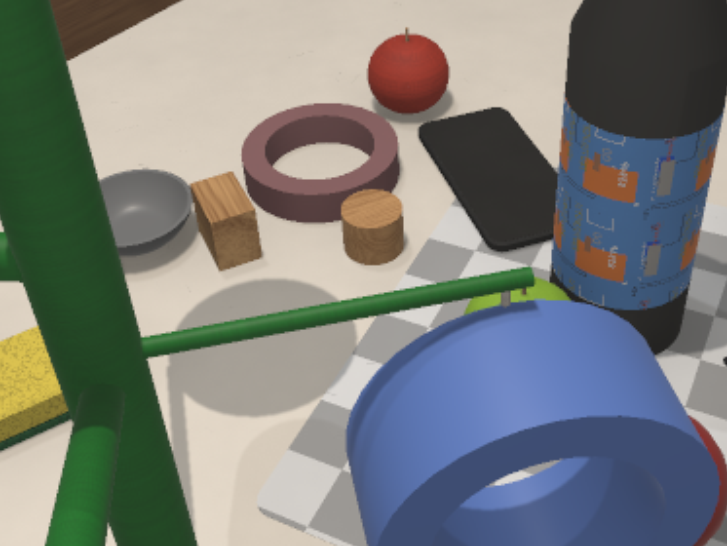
- Could you estimate how far the bowl at [145, 209] is from the camera? Tell me briefly.
- Its depth is about 69.3 cm.
- Could you estimate how far point [478, 197] is from the camera? Tell me briefly.
- Its depth is about 67.7 cm.
- Could you estimate how far point [305, 131] is from the camera? Tell me briefly.
- Its depth is about 73.8 cm.
- Could you estimate how far the cylinder at [373, 227] is from the camera? Tell me briefly.
- Its depth is about 62.6 cm.
